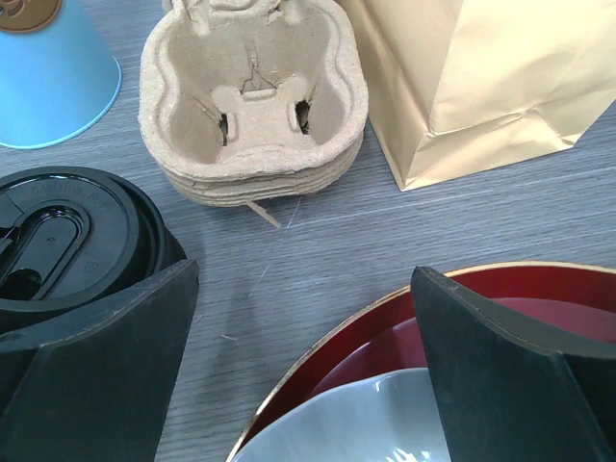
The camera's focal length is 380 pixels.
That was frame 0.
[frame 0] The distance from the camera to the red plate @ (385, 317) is 0.18 m.
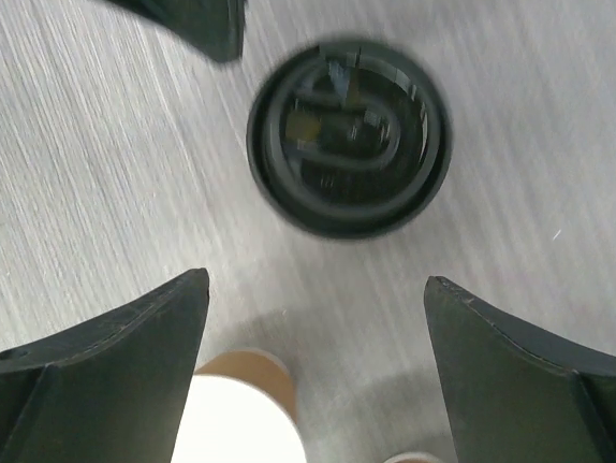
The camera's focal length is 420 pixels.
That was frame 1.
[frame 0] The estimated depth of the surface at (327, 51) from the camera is 0.18 m.
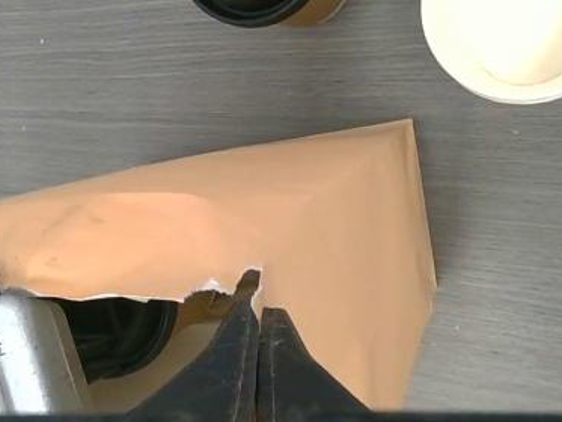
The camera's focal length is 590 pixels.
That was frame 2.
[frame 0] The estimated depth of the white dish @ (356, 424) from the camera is 0.13 m.
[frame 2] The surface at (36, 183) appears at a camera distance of 0.50 m.
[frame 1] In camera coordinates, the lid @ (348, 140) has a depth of 0.17 m.
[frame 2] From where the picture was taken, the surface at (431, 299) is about 0.37 m away.
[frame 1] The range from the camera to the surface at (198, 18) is 0.16 m.
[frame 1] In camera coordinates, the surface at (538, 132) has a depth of 0.27 m.
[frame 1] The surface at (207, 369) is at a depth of 0.21 m.
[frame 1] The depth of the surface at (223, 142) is 0.28 m.
